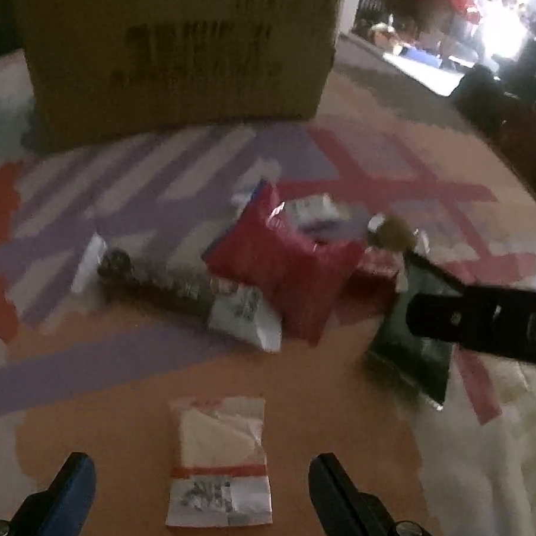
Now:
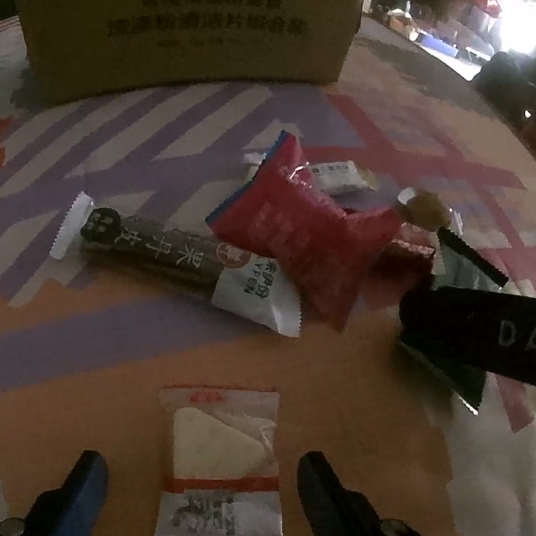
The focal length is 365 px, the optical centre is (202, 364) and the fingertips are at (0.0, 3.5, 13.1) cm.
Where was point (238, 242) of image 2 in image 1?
[227, 275]
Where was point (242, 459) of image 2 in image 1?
[236, 451]
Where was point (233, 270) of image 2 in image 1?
[224, 299]
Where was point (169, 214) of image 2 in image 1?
[169, 253]
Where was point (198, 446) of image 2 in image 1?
[200, 441]
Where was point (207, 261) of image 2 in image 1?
[203, 292]
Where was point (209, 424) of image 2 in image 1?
[209, 424]
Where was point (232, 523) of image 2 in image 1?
[230, 502]
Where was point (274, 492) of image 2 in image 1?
[263, 477]
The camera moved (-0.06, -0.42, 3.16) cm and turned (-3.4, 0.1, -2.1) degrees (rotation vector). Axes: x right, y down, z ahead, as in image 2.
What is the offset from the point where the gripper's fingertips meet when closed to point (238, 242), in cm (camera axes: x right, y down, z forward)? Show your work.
Same point in image 1: (227, 275)
Lens distortion: too large to triangulate
Estimated depth ~ 14.6 cm
Right of the camera ~ 1.5 cm
Down from the camera ~ -5.1 cm
From the fingertips = (right, down, depth) - fingertips = (1.5, -5.1, 14.6) - (0.0, 3.5, 13.1) = (1.5, -8.6, 1.5) cm
If I closed now, would that point be between the fingertips? no
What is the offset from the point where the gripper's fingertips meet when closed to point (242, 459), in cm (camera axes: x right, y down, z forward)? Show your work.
Same point in image 1: (236, 451)
Lens distortion: small
Corrected for the turn = (236, 451) rotated by (3.4, -0.1, 2.1) degrees = (232, 430)
Shift in y = 430 - 459 = -29 px
Pixels from centre = 430 - 364 = 66 px
Depth = (focal length * move down - pixels from centre * move ahead) / shift = (365 * (-0.42) - 66 * 3.16) / (-29) = (-153.3 - 208.56) / (-29) = -361.86 / (-29) = 12.5 cm
Right of the camera = (x - centre x) * depth / focal length = (242 - 202) * 12.5 / 365 = 1.4 cm
Down from the camera = (y - centre y) * depth / focal length = (459 - 364) * 12.5 / 365 = 3.3 cm
From the fingertips = (right, down, depth) - fingertips = (1.4, 3.3, 12.5) - (0.0, 3.5, 13.1) = (1.4, -0.2, -0.6) cm
If I closed now, would that point be between the fingertips? yes
